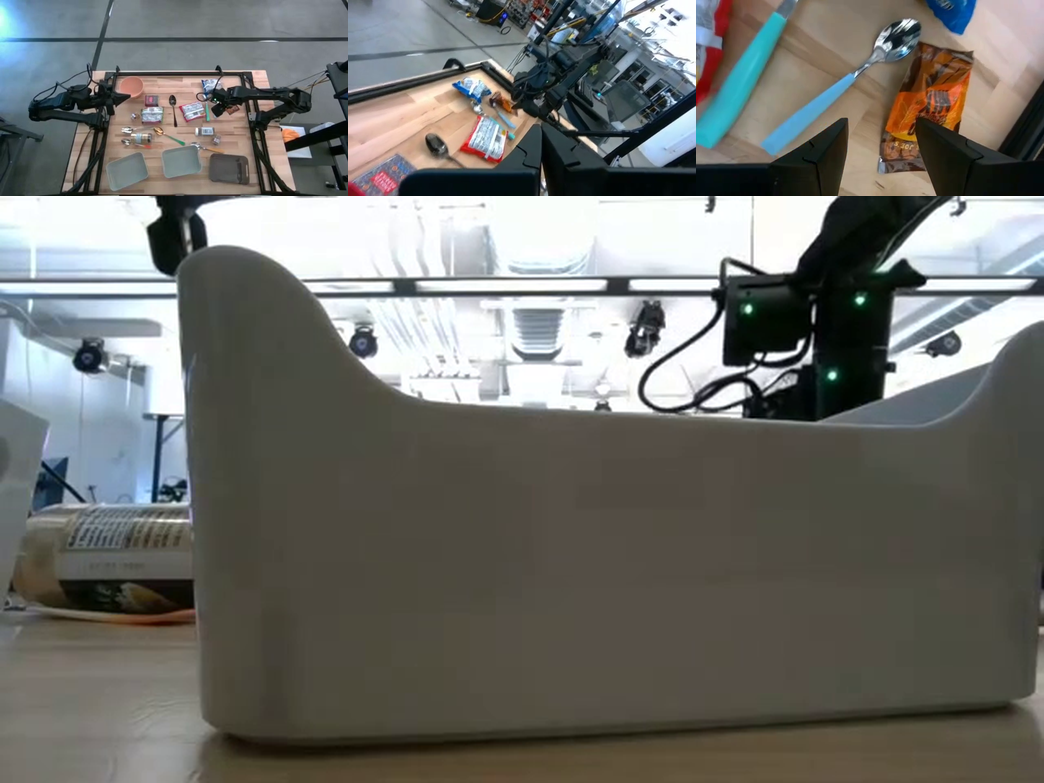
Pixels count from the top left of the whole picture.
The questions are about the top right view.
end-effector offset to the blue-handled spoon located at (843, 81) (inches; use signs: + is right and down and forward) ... [-1, -1, +2]
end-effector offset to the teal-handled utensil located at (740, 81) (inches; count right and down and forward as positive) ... [-4, -1, +1]
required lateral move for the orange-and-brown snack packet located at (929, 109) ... right
